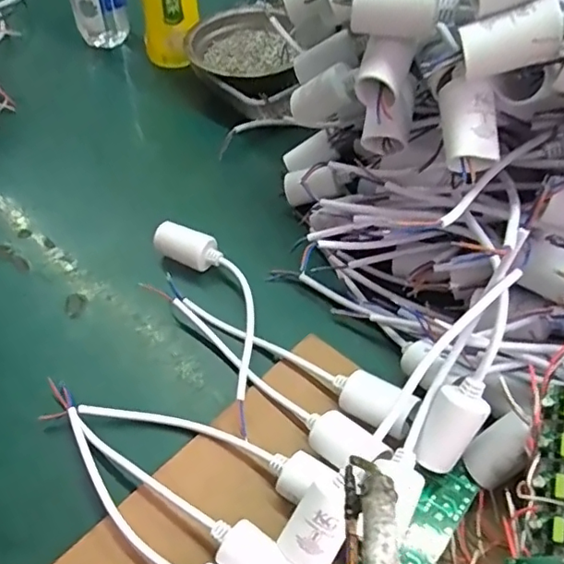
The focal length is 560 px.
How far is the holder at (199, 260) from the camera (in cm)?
39.8
